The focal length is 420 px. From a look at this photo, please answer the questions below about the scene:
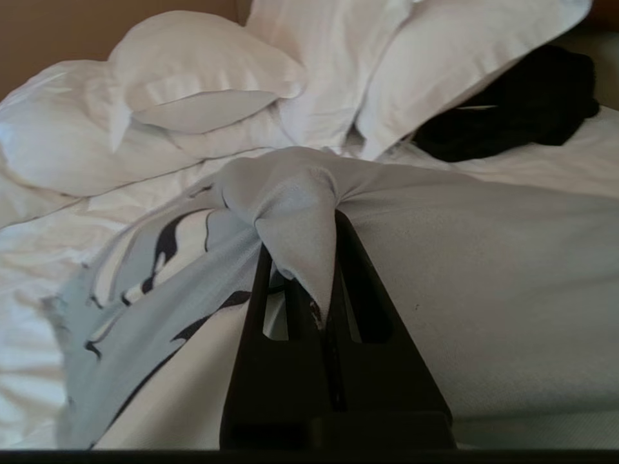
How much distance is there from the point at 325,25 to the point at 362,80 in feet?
0.465

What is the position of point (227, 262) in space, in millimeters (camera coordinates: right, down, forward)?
(-28, 11, 142)

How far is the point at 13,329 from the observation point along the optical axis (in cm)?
66.9

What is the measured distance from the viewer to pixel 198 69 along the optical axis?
0.848 m

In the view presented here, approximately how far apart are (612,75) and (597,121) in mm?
154

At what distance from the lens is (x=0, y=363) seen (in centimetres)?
61.3

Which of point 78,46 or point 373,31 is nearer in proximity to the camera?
point 373,31

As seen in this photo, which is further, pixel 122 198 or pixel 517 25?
pixel 122 198

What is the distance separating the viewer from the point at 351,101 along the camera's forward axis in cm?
86.8

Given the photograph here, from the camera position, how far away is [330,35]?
0.847 m

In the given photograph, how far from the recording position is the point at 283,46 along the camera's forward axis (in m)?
1.015

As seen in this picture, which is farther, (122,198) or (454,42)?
(122,198)

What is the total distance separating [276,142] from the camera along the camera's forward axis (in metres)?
0.998

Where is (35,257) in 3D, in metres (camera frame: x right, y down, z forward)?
(-0.574, 0.053, 0.826)

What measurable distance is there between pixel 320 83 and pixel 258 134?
20.5 centimetres

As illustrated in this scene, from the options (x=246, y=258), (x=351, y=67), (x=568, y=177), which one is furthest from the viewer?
(x=351, y=67)

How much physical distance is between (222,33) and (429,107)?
487mm

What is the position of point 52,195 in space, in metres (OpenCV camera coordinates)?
(-0.612, -0.087, 0.945)

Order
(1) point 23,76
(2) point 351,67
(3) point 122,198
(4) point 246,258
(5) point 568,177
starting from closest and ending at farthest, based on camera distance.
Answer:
(4) point 246,258 → (5) point 568,177 → (2) point 351,67 → (3) point 122,198 → (1) point 23,76

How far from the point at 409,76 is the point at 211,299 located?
76.6cm

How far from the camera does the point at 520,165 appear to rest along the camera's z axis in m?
0.799

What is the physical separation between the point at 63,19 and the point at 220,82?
4.763ft

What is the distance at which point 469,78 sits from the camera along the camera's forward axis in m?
0.794
